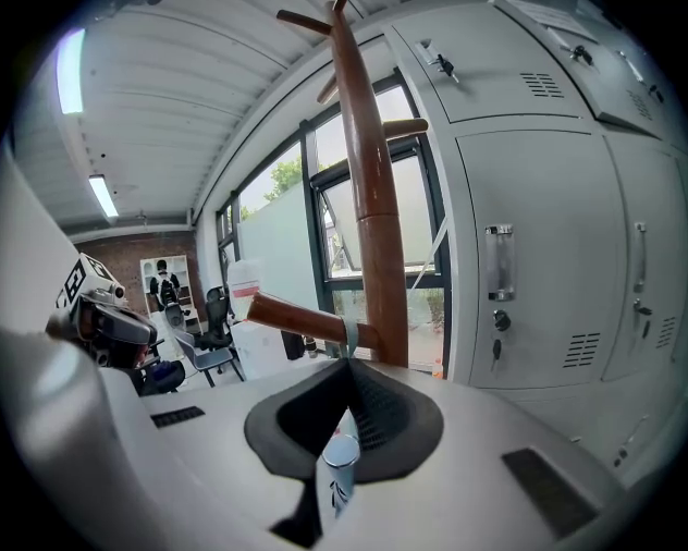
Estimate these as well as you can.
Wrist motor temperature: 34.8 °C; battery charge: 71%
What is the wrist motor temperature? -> The wrist motor temperature is 34.8 °C.
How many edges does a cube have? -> Twelve edges
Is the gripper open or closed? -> Closed, or nearly so
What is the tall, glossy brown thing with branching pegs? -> A coat rack
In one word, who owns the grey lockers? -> Can't tell
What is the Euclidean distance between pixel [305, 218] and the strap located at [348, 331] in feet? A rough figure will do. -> 5 feet
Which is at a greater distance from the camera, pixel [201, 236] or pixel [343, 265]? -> pixel [201, 236]
